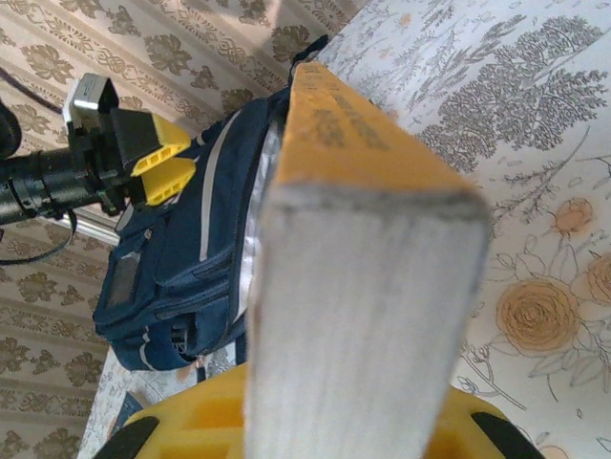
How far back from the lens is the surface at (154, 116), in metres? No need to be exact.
approx. 0.33 m

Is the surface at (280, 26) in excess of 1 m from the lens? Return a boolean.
false

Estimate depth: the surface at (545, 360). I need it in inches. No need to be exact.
approx. 7 in

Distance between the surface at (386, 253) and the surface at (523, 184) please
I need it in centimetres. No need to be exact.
approx. 23 cm

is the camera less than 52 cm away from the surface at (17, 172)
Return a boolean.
true

